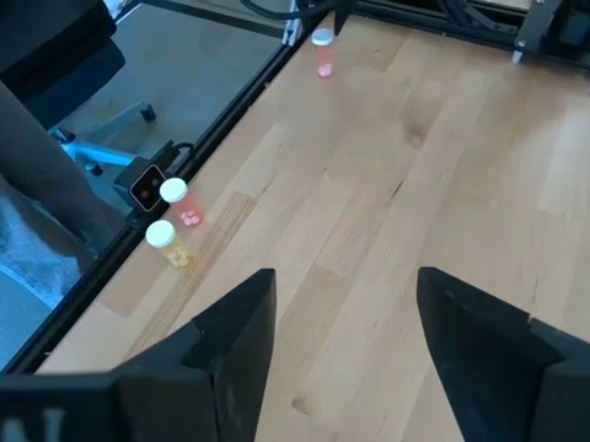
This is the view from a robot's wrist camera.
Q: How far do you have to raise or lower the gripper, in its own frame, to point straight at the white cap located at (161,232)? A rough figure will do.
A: Down: 9 centimeters
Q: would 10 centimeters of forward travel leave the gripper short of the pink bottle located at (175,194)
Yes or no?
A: Yes
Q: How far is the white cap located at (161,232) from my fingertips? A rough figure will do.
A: Roughly 32 centimeters
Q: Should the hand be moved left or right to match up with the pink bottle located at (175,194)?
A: Left
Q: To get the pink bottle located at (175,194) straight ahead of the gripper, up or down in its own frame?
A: Down
